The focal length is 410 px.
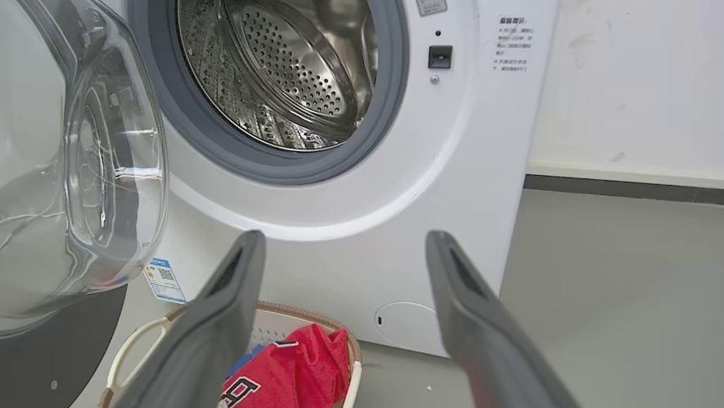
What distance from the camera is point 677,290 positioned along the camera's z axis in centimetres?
78.0

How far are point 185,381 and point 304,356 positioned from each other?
49.0 cm

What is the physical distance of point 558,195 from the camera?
1.067 m

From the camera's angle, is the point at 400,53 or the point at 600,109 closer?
the point at 400,53

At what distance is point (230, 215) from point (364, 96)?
1.300 feet

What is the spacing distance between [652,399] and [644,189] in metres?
0.588

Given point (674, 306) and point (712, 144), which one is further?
point (712, 144)

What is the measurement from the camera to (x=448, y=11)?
0.393 m

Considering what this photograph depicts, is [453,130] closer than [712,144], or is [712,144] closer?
[453,130]

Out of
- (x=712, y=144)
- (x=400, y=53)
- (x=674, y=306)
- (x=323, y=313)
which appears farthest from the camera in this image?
(x=712, y=144)

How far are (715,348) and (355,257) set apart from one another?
616mm

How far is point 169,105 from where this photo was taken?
526mm

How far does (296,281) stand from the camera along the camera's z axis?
627 mm

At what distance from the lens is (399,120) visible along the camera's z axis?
0.465m

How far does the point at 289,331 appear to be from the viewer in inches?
23.19

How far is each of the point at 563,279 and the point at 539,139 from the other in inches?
14.37

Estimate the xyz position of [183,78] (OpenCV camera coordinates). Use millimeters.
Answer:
(-249, -174, 557)

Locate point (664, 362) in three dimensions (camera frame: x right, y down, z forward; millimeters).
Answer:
(480, 252, 656)

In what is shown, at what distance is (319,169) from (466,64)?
214 millimetres

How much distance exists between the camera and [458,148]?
442 millimetres

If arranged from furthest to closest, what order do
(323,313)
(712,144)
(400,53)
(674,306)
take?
1. (712,144)
2. (674,306)
3. (323,313)
4. (400,53)

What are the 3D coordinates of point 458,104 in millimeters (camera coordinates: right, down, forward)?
(99, -104, 435)

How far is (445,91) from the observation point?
0.433 m
